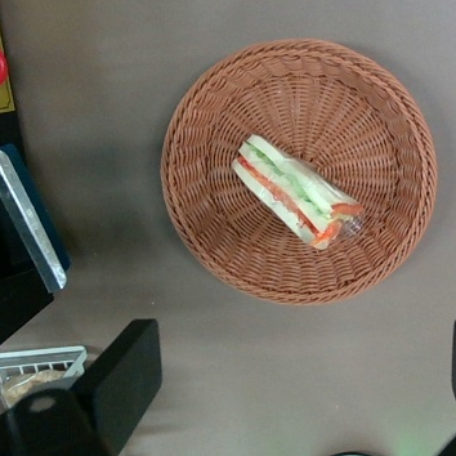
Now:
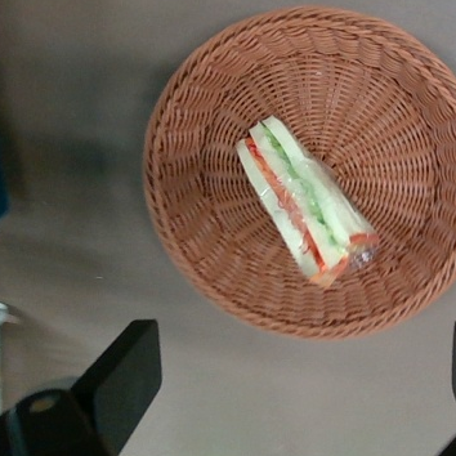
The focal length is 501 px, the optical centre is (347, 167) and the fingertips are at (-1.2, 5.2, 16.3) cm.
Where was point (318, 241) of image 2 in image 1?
[309, 215]
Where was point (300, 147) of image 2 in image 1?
[280, 151]
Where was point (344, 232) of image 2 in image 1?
[326, 203]
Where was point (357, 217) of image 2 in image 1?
[337, 193]
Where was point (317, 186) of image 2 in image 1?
[298, 176]
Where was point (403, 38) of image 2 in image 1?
[332, 47]
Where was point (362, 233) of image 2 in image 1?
[343, 203]
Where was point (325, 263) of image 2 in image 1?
[318, 230]
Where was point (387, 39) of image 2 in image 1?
[320, 52]
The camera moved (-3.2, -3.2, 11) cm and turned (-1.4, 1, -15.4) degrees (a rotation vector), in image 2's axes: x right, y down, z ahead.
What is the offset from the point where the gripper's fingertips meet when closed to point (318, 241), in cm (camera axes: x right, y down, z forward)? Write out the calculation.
Same point in image 1: (309, 215)
Lens distortion: small
With the camera's turn undone = (309, 215) rotated by (1.4, -1, 15.4) degrees = (291, 190)
Parallax in y = 190 − 241 = -51 px
Pixels from centre = 190 − 167 = 23 px
Depth = (focal length × move down − pixels from centre × move ahead) ÷ parallax = (501 × (-3.2) − 23 × 11) ÷ (-51) = (-1603.2 − 253) ÷ (-51) = -1856.2 ÷ (-51) = 36.4 cm
Right of the camera = (x − centre x) × depth ÷ focal length = (318 − 347) × 36.4 ÷ 501 = -2.1 cm
Down from the camera = (y − centre y) × depth ÷ focal length = (241 − 167) × 36.4 ÷ 501 = 5.4 cm
From the fingertips = (right, down, depth) − fingertips = (-2.1, 5.4, 36.4) − (-1.2, 5.2, 16.3) = (-0.9, 0.2, 20.1) cm
Between the fingers? no
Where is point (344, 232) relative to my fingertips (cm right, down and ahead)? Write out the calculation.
Same point in image 1: (326, 203)
Lens distortion: small
With the camera's turn undone = (326, 203) rotated by (1.4, -1, 15.4) degrees = (310, 183)
Parallax in y = 183 − 232 = -49 px
Pixels from centre = 183 − 167 = 16 px
Depth = (focal length × move down − pixels from centre × move ahead) ÷ parallax = (501 × (-3.2) − 16 × 11) ÷ (-49) = (-1603.2 − 176) ÷ (-49) = -1779.2 ÷ (-49) = 36.3 cm
Right of the camera = (x − centre x) × depth ÷ focal length = (344 − 347) × 36.3 ÷ 501 = -0.2 cm
Down from the camera = (y − centre y) × depth ÷ focal length = (232 − 167) × 36.3 ÷ 501 = 4.7 cm
From the fingertips = (right, down, depth) − fingertips = (-0.2, 4.7, 36.3) − (-1.2, 5.2, 16.3) = (1.0, -0.5, 20.0) cm
Between the fingers? no
